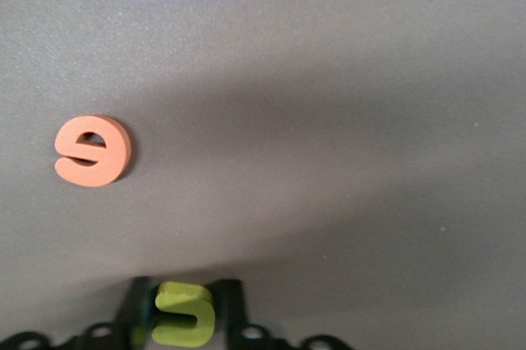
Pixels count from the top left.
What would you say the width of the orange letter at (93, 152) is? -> roughly 2.6 centimetres
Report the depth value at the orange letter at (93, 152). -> roughly 13.8 centimetres
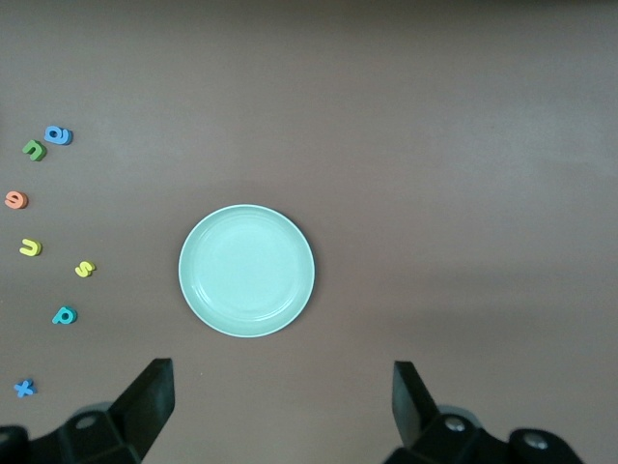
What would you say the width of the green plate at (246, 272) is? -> roughly 20.0 centimetres
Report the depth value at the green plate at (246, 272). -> roughly 56.9 centimetres
